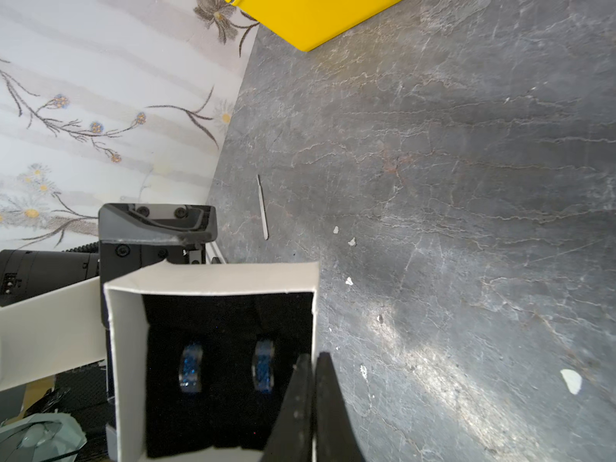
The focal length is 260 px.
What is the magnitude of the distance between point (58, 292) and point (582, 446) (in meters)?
0.316

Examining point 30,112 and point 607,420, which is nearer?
point 607,420

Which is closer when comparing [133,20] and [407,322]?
[407,322]

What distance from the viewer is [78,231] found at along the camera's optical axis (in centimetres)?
58.4

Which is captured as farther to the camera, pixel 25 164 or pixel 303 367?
pixel 25 164

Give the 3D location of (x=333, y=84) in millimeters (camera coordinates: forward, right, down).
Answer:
(349, 34, -185)

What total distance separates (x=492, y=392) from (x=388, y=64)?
296mm

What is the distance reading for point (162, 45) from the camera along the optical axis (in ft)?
1.701

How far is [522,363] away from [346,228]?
18.2 cm

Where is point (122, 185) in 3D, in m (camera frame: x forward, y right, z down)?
(0.585, -0.415, -0.096)

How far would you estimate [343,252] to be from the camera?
30.2cm

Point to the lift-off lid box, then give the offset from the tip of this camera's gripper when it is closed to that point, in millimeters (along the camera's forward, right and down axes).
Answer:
[126, 360], offset (0, -67, -4)

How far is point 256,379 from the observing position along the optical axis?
100mm

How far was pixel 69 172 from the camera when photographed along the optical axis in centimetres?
53.5

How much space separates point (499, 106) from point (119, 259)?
0.285 metres

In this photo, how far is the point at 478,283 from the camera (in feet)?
0.647

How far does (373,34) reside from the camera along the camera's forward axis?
0.304 m

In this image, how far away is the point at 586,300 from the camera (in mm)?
154
